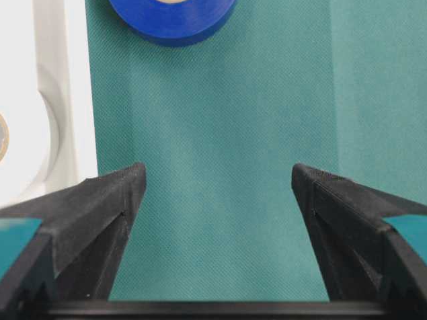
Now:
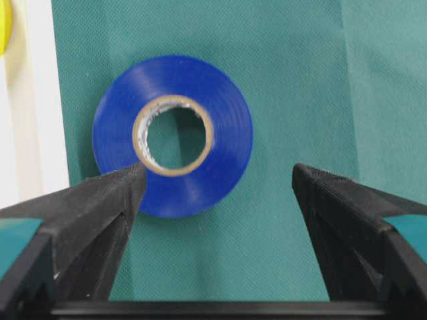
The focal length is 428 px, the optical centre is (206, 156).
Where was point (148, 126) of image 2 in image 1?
out of view
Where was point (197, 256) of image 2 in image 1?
[188, 85]
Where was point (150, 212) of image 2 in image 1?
[152, 34]
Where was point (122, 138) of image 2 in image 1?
out of view
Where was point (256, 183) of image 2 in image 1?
[241, 26]
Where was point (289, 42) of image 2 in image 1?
out of view
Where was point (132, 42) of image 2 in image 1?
out of view
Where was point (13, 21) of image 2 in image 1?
out of view
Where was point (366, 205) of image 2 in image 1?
on the gripper
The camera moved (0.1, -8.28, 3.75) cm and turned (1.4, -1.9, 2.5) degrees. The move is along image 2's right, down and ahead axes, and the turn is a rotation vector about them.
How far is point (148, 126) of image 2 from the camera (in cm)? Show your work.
Same point in image 1: out of view, so can't triangulate
Depth by eye ~ 21.0 cm
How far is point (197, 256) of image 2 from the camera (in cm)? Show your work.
Same point in image 1: (188, 85)
Lens distortion: small
Without the rotation = (188, 85) rotated by (-1.4, 1.9, -2.5) degrees = (199, 96)
Parallax in y = 96 - 256 = -160 px
Pixels from centre = 96 - 156 = -60 px
Depth = (focal length * move down - pixels from centre * move ahead) / parallax = (428 * (-8.28) - (-60) * 3.75) / (-160) = (-3543.84 - (-225)) / (-160) = -3318.84 / (-160) = 20.7 cm
